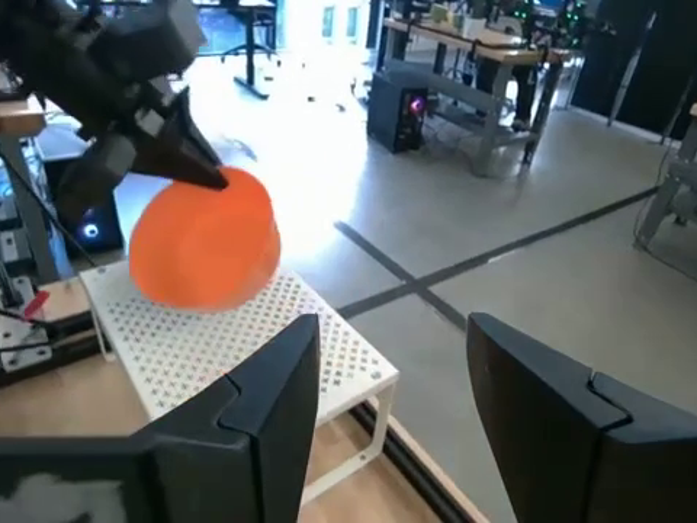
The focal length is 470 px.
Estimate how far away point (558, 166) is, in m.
3.760
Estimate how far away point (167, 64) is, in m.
0.301
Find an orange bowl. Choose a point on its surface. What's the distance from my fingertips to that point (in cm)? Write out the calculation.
Where the fingertips would meet: pixel (405, 338), depth ~ 10.9 cm
Orange bowl: pixel (205, 240), depth ~ 38.8 cm
Forward = object depth - fingertip depth = 38.8 - 10.9 = 27.9 cm
Right of the fingertips ~ -13.7 cm
Down from the fingertips ~ -3.3 cm
Total distance = sqrt(forward**2 + right**2 + down**2) = sqrt(27.9**2 + (-13.7)**2 + (-3.3)**2) = 31.3 cm
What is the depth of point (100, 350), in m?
0.628
